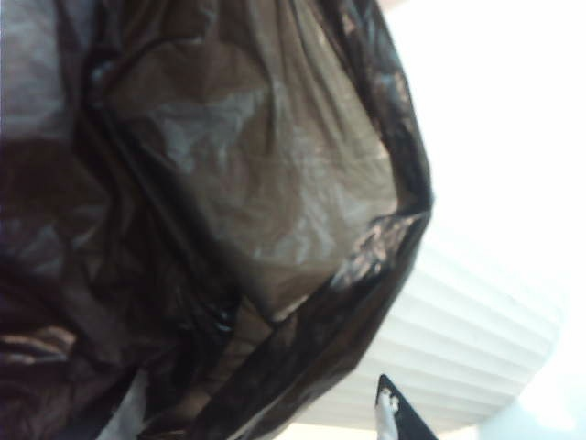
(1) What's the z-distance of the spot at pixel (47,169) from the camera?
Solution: 6.4cm.
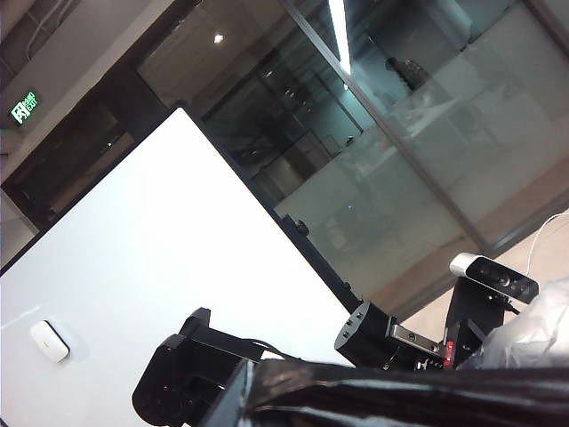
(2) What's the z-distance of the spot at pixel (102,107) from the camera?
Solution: 294.3cm.
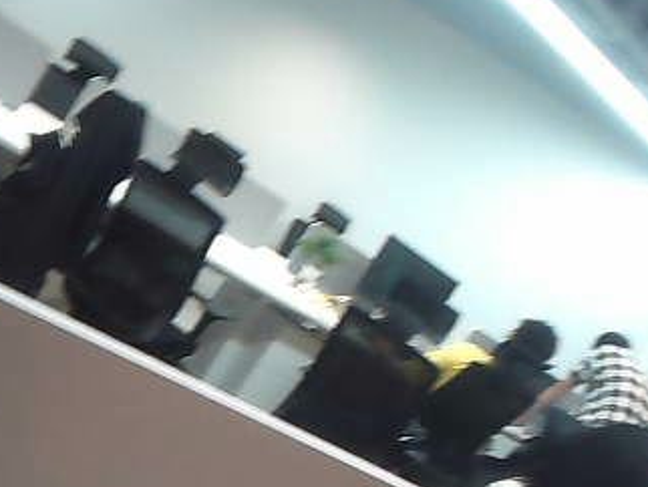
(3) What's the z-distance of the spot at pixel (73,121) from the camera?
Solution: 289.9cm.
